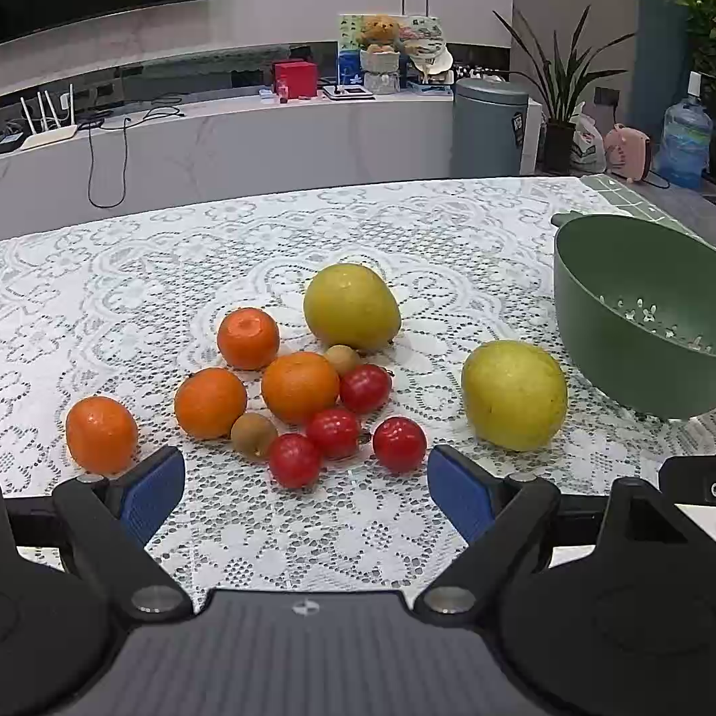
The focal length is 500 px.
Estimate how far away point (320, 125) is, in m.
1.557
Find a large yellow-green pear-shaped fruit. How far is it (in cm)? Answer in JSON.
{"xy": [348, 306], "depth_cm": 33.3}
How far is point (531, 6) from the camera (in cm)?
158.8
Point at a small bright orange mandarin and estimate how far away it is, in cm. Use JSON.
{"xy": [100, 427], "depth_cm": 26.9}
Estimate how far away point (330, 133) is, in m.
1.582
